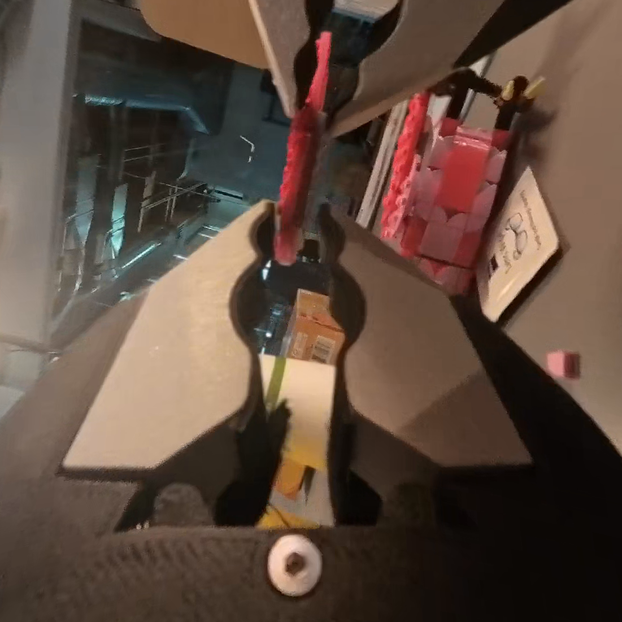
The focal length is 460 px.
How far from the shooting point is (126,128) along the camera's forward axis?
4594 millimetres

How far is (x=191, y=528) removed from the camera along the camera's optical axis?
2.26 inches

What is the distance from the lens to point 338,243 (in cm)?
11.5

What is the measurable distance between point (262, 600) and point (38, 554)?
28 millimetres

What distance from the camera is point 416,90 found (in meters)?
0.125

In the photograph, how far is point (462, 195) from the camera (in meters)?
0.199

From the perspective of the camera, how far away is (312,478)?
519mm

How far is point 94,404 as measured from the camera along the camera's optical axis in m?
0.074

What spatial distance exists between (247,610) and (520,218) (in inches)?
6.76

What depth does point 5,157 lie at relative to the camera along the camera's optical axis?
9.353 feet

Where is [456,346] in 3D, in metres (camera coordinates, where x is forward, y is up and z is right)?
(0.086, -0.005, 0.027)

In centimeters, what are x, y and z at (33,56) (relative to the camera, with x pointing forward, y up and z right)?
(257.6, 158.7, -171.4)

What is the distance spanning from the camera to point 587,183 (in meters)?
0.147

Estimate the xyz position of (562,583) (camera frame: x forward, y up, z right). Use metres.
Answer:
(0.054, -0.029, 0.027)
